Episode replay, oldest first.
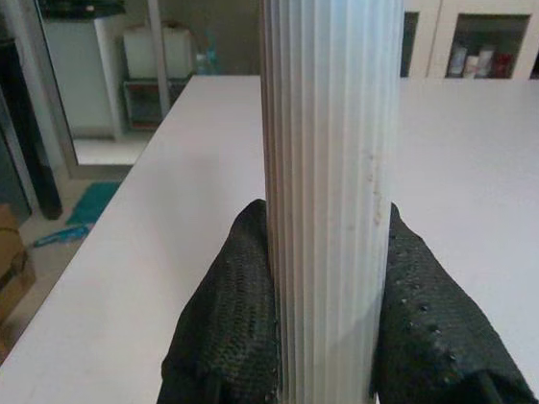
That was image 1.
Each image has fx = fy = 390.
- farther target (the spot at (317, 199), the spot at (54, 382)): the spot at (54, 382)
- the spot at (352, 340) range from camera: 2.6 in
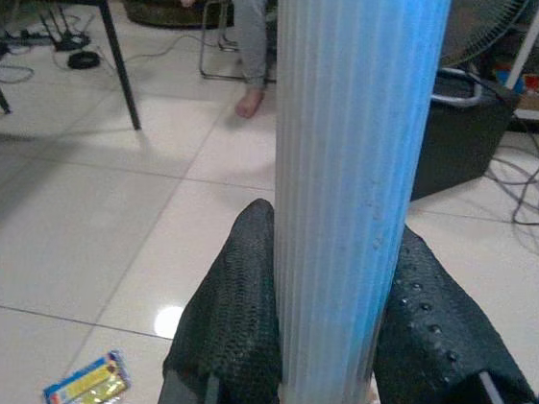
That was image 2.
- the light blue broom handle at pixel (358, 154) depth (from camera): 2.2 in
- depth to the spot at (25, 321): 35.9 in
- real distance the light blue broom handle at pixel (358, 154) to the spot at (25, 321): 41.9 in
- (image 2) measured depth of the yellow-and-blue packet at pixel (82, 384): 31.2 in
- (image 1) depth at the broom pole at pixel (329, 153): 2.3 in
